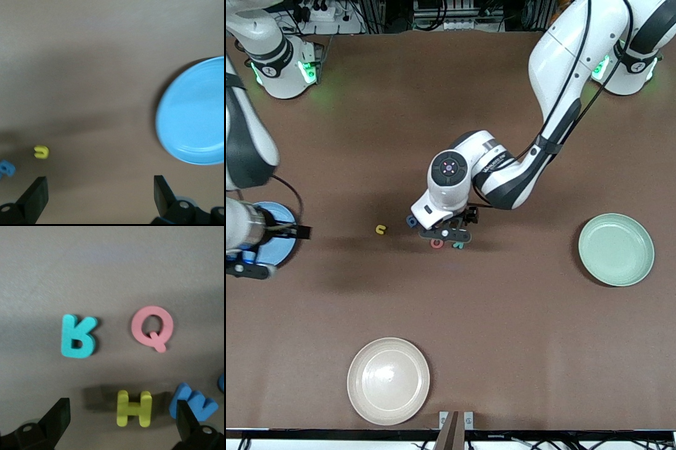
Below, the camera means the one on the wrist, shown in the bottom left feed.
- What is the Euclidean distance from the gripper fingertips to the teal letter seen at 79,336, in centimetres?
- I estimate 7.7 centimetres.
